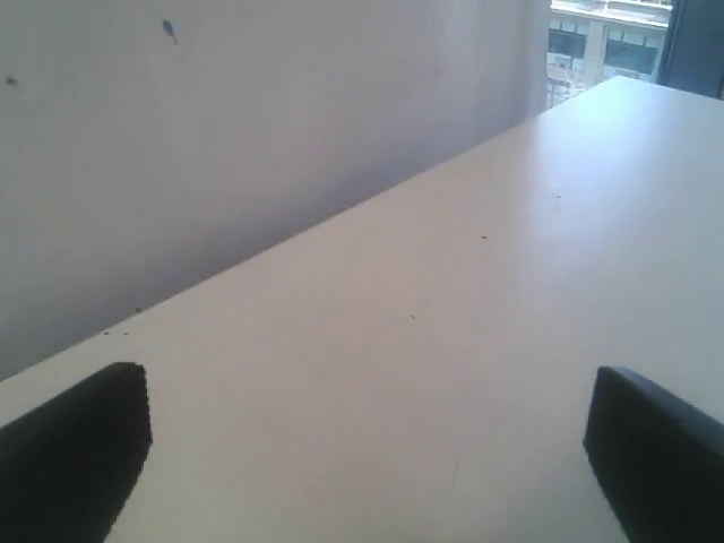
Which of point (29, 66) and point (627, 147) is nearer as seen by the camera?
point (29, 66)

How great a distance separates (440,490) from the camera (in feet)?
0.845

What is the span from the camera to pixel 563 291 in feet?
1.172

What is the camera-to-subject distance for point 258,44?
39.0 centimetres

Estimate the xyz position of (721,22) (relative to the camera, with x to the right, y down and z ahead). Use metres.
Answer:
(0.994, -0.620, 1.548)

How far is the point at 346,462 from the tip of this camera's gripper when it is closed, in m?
0.168

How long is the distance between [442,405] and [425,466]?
1.43 inches

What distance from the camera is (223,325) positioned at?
0.353m

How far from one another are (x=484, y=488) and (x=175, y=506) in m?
0.142

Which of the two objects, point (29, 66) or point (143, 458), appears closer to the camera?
point (143, 458)

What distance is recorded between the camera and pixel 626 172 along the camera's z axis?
467 millimetres

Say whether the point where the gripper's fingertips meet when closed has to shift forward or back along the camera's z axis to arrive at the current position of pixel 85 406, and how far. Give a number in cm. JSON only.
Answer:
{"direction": "back", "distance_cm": 2.5}

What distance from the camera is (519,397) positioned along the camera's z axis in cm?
29.5

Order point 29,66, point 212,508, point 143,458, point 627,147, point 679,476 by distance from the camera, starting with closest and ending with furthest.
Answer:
point 679,476 → point 143,458 → point 212,508 → point 29,66 → point 627,147

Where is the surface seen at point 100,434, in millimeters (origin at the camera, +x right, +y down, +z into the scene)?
(-46, 33, 99)

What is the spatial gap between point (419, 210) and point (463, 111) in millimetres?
174

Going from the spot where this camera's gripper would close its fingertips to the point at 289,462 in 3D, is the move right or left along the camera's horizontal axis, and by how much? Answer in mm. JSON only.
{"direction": "left", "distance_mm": 37}

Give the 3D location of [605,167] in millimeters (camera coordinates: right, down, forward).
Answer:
(208, -67, 475)

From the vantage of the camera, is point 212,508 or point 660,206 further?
point 660,206

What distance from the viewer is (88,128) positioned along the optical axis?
34.1 centimetres

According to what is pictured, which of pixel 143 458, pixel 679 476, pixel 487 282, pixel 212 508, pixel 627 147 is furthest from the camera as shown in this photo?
pixel 627 147

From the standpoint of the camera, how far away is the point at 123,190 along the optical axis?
0.372m

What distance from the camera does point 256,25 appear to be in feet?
1.257

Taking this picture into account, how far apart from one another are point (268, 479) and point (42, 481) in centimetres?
19.9

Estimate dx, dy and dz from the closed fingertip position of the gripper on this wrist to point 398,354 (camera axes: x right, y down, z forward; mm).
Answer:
(20, 31, 205)

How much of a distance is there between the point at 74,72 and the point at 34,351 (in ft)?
0.613

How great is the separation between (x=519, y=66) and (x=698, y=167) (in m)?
0.212
